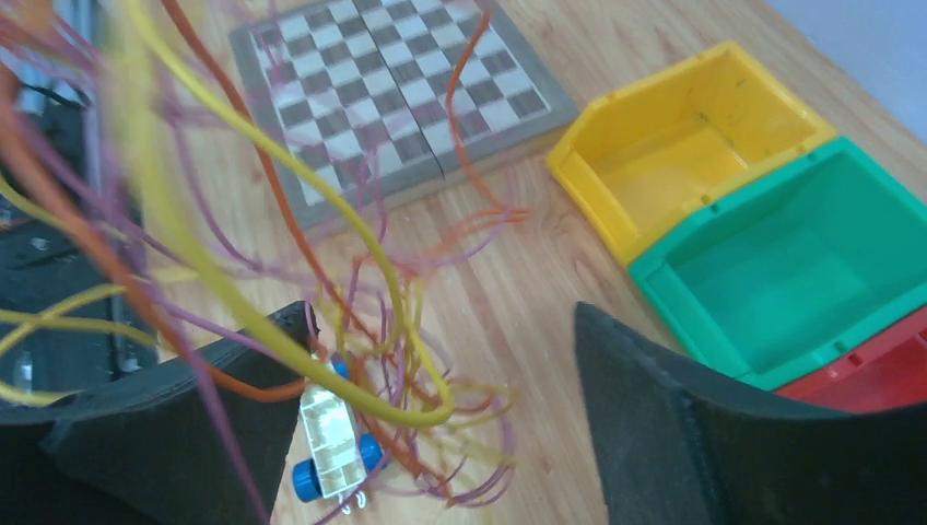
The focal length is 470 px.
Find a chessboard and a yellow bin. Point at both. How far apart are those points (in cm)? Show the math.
Chessboard: at (345, 62), depth: about 49.0 cm
Yellow bin: at (677, 139), depth: about 44.8 cm
Offset across the image: about 34.0 cm
Depth offset = 49.0 - 44.8 = 4.2 cm
Straight-line distance = sqrt(offset across the image^2 + depth offset^2) = sqrt(34.0^2 + 4.2^2) = 34.3 cm
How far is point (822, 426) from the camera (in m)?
0.046
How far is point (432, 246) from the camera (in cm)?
41.8
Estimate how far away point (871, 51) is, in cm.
44.5
